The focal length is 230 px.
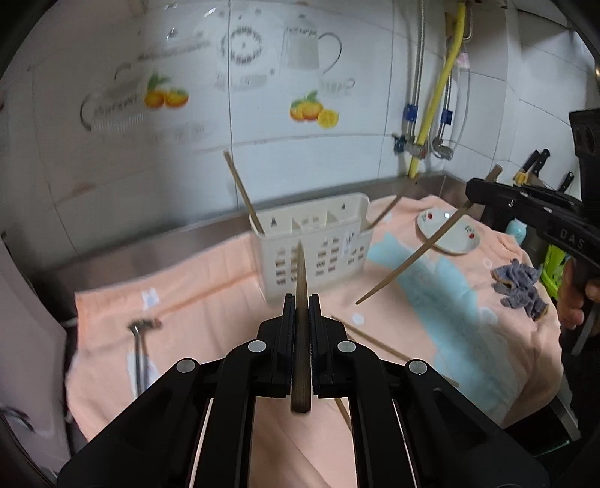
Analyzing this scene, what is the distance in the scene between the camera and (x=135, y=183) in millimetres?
275

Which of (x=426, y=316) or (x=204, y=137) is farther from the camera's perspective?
(x=426, y=316)

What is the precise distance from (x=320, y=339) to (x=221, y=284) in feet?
1.079

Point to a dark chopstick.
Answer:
(301, 338)

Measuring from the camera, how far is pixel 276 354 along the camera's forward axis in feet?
0.252

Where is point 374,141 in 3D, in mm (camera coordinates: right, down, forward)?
(156, -219, 450)

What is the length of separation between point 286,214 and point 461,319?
362 millimetres

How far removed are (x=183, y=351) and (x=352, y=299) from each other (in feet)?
0.940

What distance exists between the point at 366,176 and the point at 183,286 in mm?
439

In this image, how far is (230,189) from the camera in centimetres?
36.6

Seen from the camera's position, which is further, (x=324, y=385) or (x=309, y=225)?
(x=309, y=225)

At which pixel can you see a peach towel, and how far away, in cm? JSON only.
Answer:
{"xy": [450, 338], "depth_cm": 30.4}

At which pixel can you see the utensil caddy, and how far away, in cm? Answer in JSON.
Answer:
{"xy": [315, 244], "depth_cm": 31.2}

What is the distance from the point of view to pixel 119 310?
30.5cm

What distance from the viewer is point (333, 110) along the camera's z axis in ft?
1.203

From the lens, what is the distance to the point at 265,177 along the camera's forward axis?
1.264 feet

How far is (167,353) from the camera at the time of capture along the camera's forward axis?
0.273m

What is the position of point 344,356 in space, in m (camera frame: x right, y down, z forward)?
(0.015, 0.039, 0.072)

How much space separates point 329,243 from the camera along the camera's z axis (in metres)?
0.322

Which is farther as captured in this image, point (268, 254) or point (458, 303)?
point (458, 303)
